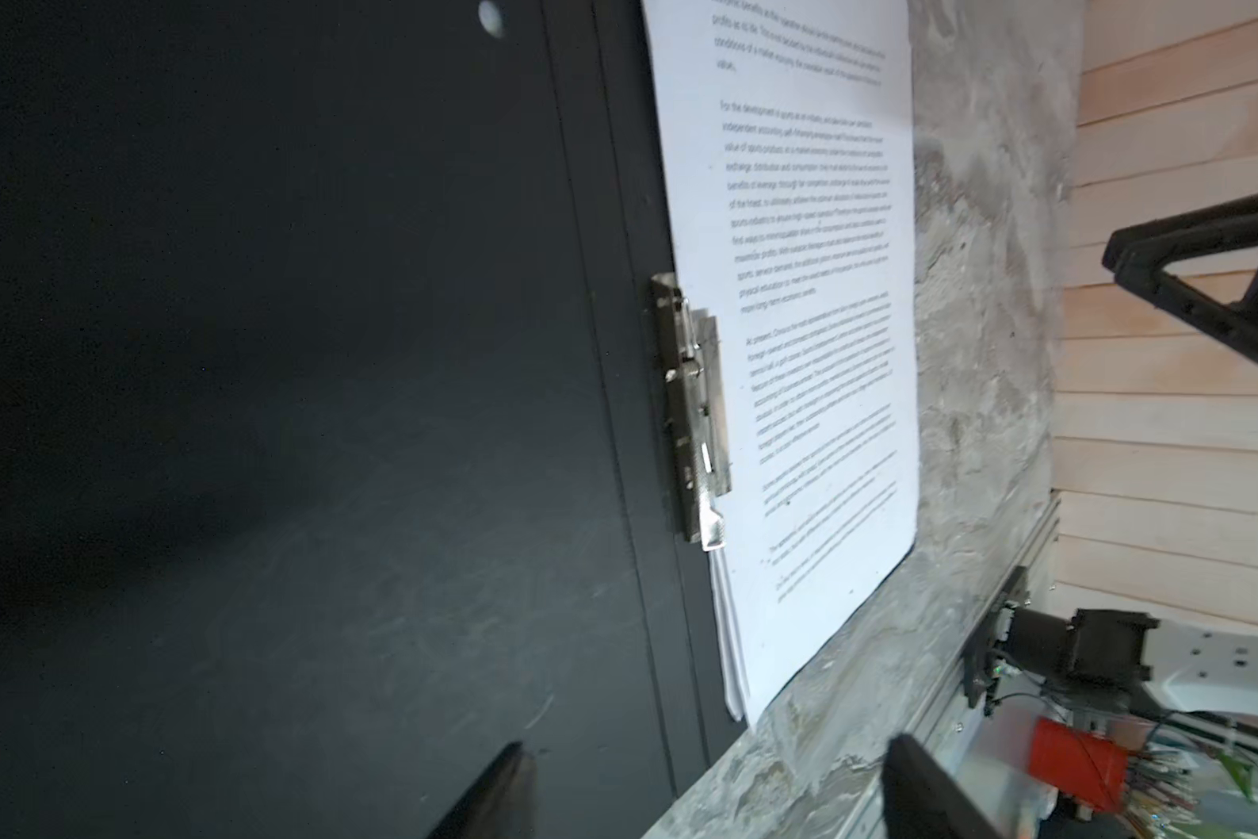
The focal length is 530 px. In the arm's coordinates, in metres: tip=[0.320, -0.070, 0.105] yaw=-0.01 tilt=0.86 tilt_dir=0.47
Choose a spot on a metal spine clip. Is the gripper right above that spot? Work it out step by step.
Metal spine clip: at (689, 331)
Where the gripper would land: (474, 623)
Error right in the picture ≈ 0.082 m
Error up in the picture ≈ 0.086 m
Picture right, in the arm's axes = (cos(yaw), sin(yaw)) = (cos(-0.01), sin(-0.01)) = (1.000, -0.010)
Picture up, in the arm's axes = (-sin(yaw), cos(yaw)) = (0.010, 1.000)
Move = error right * picture right + error up * picture up = 0.082 * (1.000, -0.010) + 0.086 * (0.010, 1.000) = (0.083, 0.085) m
New position = tip + move = (0.320, -0.070) + (0.083, 0.085) = (0.403, 0.015) m
Distance to move = sqrt(0.083^2 + 0.085^2) = 0.119 m
Lined up (within 0.02 m)? 0.119 >= 0.02, so no
